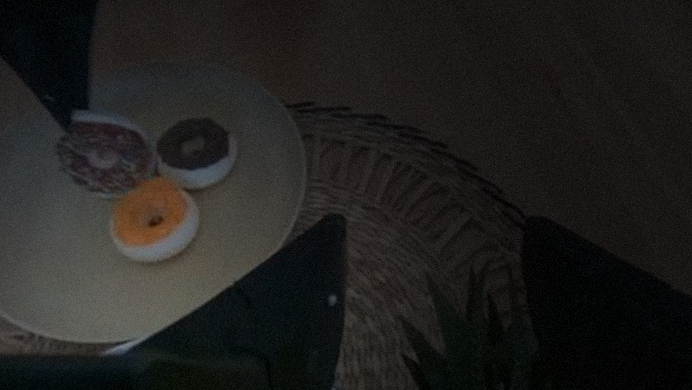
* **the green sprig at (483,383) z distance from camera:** 8.5 inches
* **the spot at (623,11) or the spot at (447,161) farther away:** the spot at (623,11)
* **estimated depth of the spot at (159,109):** 16.0 inches
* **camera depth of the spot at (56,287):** 13.1 inches
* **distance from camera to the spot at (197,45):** 18.3 inches
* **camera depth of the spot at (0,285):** 12.7 inches
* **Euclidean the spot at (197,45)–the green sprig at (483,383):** 14.2 inches
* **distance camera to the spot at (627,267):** 3.2 inches
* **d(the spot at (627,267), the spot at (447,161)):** 12.4 inches
